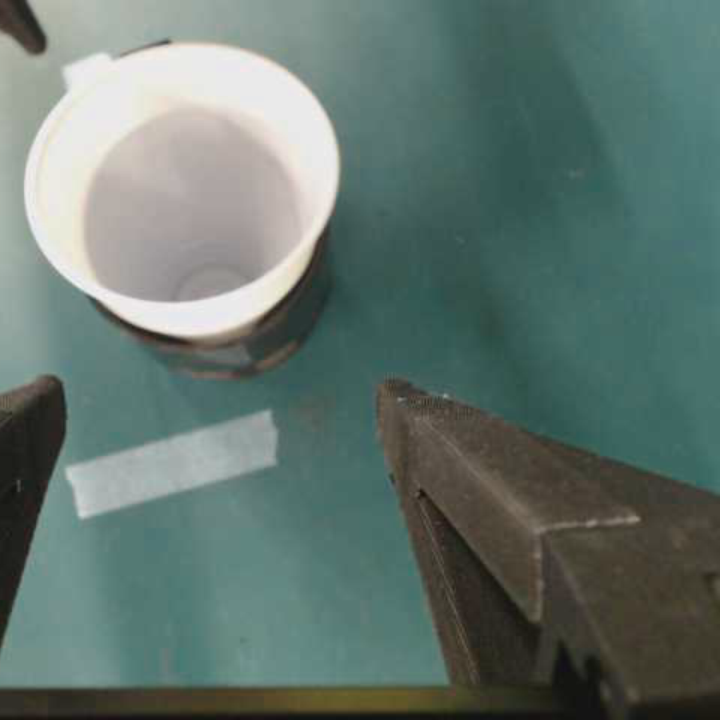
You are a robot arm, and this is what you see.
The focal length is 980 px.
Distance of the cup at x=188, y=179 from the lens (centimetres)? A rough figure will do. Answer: 29
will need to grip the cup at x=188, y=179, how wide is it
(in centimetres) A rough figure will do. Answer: 8
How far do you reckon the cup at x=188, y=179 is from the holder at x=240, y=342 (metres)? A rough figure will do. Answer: 0.06
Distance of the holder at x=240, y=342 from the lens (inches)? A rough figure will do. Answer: 10
